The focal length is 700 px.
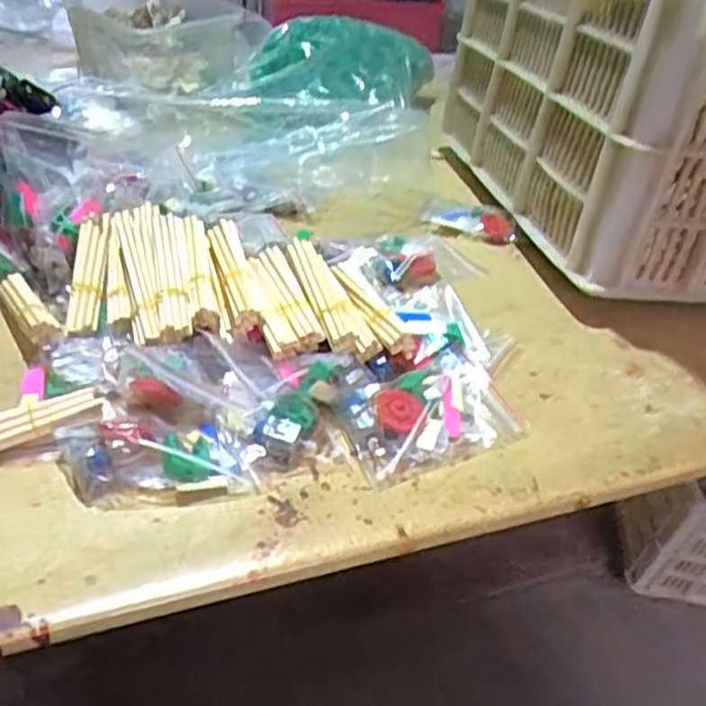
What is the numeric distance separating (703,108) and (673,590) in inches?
36.71

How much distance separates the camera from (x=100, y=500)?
37.2cm

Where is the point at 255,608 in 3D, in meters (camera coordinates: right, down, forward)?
(-0.146, 0.382, 1.041)

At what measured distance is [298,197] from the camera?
0.677m

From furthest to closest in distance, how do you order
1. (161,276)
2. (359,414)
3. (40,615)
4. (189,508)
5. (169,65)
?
1. (169,65)
2. (161,276)
3. (359,414)
4. (189,508)
5. (40,615)

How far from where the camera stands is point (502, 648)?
1.140m

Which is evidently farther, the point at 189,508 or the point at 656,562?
the point at 656,562

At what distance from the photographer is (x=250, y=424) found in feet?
1.354

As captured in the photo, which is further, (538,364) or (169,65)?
(169,65)

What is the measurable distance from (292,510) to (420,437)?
91 millimetres

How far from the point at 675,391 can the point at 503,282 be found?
0.174 m

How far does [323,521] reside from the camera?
0.376 meters

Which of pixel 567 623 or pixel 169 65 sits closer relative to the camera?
pixel 169 65

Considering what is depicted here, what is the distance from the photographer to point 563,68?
60.8 cm

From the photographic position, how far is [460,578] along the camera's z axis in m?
1.136

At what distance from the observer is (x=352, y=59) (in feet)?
3.145

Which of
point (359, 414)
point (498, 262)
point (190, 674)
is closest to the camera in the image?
point (359, 414)

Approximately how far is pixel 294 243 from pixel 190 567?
0.827 ft

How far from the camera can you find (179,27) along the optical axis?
887 millimetres

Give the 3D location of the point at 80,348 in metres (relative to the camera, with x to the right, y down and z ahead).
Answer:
(-0.176, -0.003, 0.448)

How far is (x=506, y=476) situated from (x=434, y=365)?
0.098m

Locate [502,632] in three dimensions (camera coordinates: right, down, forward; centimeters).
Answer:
(24.6, 46.0, 114.3)

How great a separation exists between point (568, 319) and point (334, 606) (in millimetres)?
696
